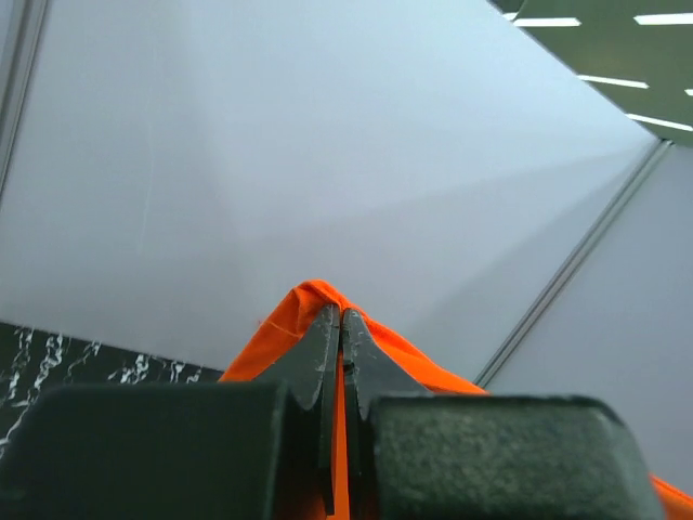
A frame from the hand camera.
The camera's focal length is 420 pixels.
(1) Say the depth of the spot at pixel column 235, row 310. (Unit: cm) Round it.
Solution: 91 centimetres
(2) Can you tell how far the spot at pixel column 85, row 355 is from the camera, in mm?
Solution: 823 millimetres
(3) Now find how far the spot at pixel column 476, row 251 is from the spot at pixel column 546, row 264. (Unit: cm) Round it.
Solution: 22 centimetres
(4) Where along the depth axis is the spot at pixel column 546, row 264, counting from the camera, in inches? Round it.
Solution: 43 inches
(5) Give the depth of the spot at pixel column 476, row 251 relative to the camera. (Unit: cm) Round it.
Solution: 101 centimetres
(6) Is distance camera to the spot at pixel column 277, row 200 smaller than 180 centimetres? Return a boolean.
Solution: True
